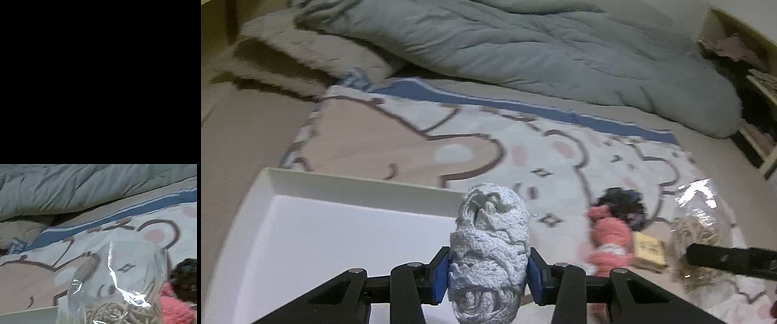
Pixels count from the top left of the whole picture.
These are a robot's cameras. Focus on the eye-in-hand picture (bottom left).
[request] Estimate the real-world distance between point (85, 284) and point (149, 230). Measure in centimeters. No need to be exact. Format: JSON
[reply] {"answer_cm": 38}
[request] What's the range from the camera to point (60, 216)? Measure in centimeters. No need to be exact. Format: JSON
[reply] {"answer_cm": 84}
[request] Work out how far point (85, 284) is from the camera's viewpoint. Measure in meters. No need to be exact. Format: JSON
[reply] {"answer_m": 0.14}
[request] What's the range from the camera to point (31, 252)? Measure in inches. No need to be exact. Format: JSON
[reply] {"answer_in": 25}
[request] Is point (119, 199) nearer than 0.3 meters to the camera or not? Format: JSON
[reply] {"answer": false}
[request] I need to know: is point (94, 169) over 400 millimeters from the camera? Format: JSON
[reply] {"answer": true}
